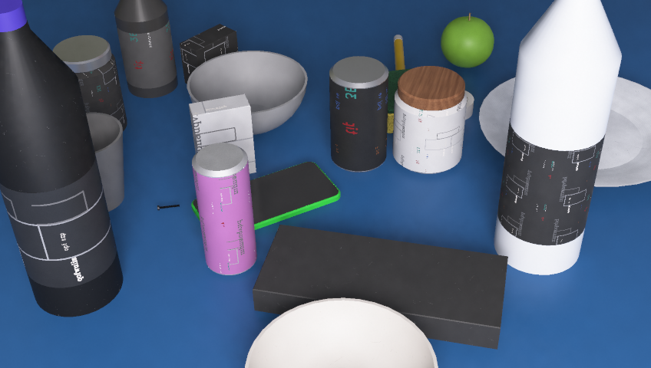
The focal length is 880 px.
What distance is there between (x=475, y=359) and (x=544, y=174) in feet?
0.595

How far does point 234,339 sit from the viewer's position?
0.826 metres

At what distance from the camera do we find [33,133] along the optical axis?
721 mm

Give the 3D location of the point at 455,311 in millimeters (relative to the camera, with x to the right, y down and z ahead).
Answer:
(120, 118, 808)

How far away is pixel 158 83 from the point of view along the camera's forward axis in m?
1.150

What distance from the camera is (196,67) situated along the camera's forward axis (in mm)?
1150

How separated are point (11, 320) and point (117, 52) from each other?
518 mm

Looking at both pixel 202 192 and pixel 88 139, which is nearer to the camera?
pixel 88 139

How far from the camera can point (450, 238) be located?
931mm

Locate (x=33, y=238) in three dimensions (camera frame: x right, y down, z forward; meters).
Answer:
(-0.264, 0.050, 0.792)

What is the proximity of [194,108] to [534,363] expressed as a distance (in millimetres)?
449

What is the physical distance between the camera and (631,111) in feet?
3.605

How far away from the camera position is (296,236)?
2.933ft

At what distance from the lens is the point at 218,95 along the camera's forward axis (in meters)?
1.130

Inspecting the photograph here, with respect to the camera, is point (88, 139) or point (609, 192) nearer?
point (88, 139)

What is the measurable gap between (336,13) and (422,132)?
424 millimetres

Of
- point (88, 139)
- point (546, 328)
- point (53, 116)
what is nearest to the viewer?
point (53, 116)

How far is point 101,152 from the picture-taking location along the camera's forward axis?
91.8 centimetres

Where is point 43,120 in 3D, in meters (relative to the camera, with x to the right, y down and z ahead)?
(-0.231, -0.052, 0.718)

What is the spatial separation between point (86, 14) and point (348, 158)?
572mm

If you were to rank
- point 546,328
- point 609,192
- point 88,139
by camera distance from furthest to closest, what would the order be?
point 609,192, point 546,328, point 88,139

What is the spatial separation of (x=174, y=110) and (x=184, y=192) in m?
0.172

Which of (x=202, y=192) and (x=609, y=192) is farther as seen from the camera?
(x=609, y=192)
